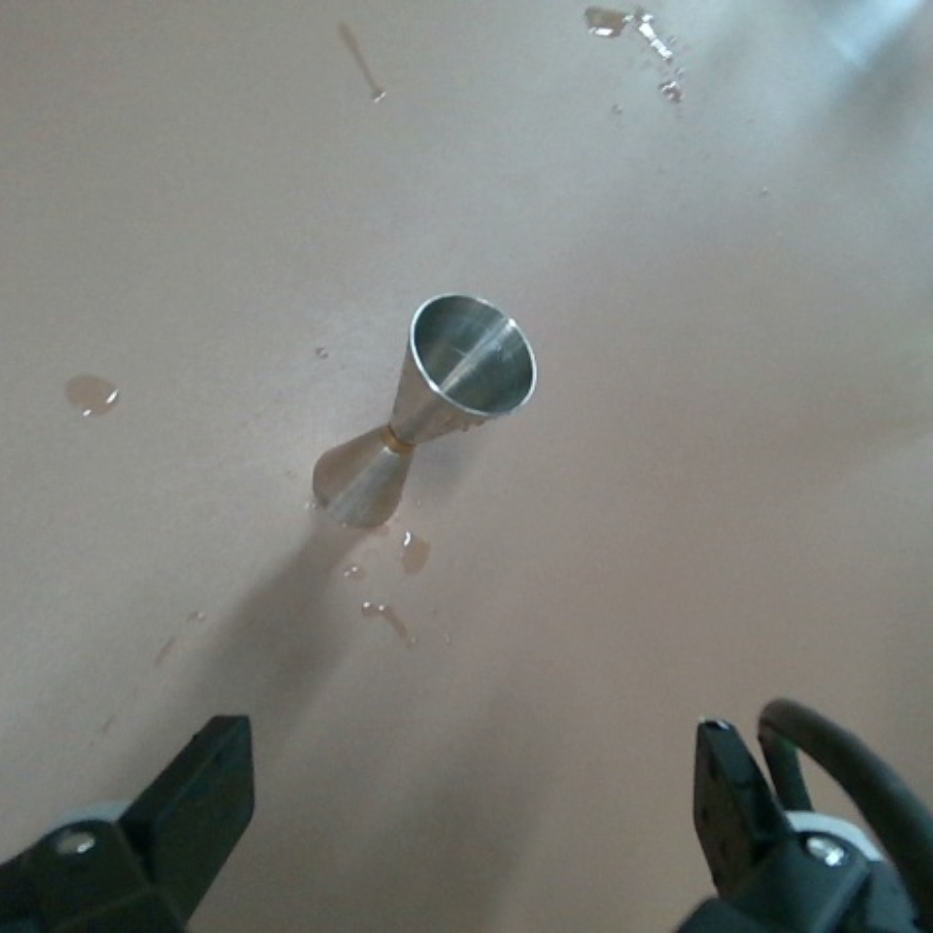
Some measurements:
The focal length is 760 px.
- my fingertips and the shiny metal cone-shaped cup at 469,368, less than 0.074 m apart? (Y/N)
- N
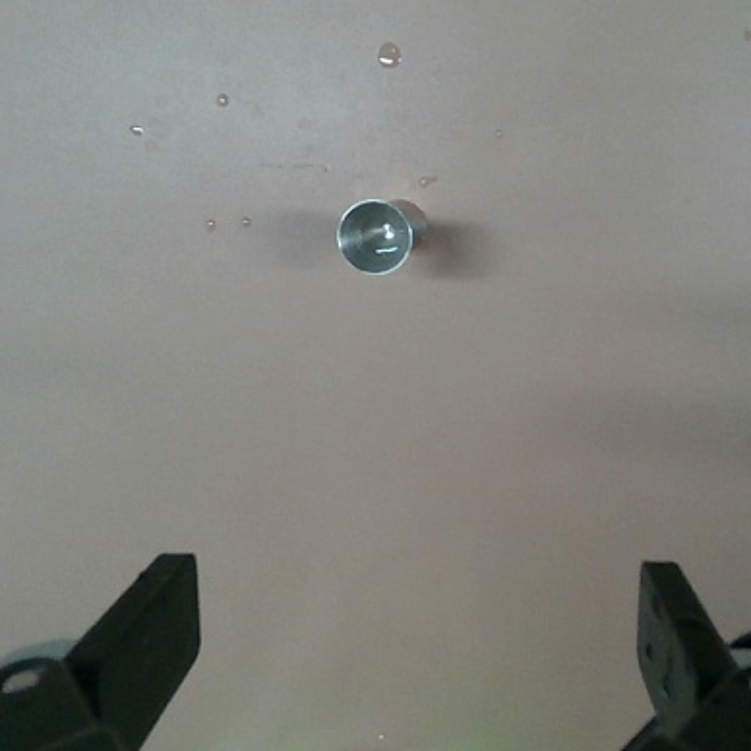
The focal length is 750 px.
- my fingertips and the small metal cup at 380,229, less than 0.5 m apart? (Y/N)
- Y
